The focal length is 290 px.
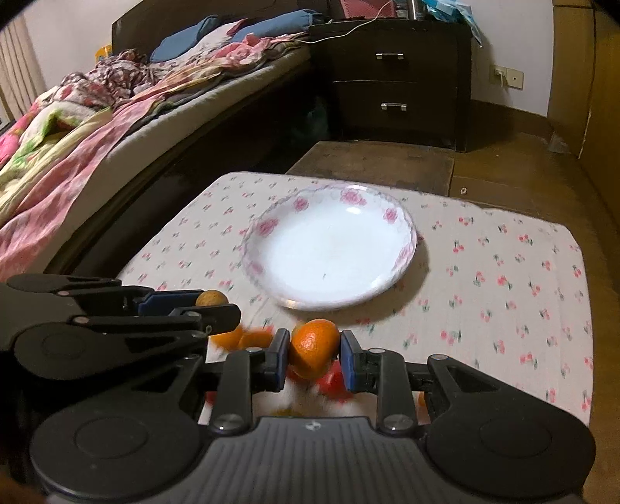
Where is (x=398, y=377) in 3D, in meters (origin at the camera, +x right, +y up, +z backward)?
(0.026, -0.032, -0.078)

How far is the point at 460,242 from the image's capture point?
30.4cm

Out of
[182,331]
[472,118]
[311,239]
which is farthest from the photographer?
[472,118]

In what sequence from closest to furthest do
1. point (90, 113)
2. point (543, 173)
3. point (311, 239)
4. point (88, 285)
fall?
point (88, 285)
point (311, 239)
point (90, 113)
point (543, 173)

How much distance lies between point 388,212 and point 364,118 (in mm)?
852

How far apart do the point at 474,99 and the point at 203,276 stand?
55.24 inches

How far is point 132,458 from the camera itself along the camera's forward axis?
0.124 feet

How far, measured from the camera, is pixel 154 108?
42.7cm

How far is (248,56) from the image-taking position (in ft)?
2.080

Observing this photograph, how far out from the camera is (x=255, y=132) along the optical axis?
69.0cm

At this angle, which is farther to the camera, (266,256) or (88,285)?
(266,256)

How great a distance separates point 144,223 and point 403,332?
44.1cm

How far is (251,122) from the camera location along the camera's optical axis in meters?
0.661

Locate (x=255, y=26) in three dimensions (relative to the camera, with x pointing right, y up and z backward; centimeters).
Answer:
(-23.7, 101.1, -86.8)

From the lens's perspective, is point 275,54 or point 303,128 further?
point 303,128

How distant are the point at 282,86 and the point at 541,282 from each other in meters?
0.839

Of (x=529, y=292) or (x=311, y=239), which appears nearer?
(x=529, y=292)

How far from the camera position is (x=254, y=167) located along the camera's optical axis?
2.360 feet

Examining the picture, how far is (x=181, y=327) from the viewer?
0.118 metres

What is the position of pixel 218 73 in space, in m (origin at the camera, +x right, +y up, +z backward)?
(-0.218, 0.460, -0.537)

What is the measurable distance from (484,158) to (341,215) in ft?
2.928

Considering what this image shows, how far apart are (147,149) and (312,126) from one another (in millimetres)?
713

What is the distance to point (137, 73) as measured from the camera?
0.869m
